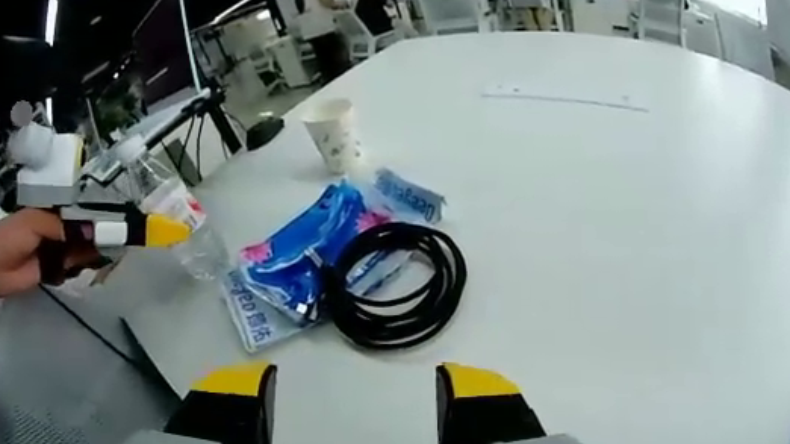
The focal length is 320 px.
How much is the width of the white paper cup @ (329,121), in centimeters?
Maybe 5.2 centimeters.
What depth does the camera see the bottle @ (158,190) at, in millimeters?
The depth is 259 millimeters.
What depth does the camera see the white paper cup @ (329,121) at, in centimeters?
It's about 36.0 centimeters away.
